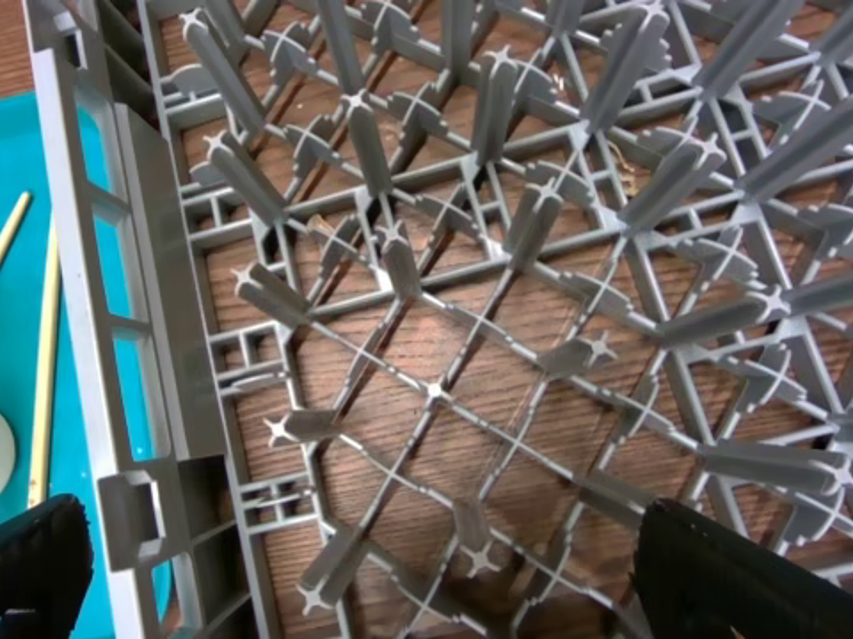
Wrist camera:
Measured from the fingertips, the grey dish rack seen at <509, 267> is 19.2 centimeters away.
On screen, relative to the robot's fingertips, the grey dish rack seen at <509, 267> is higher.
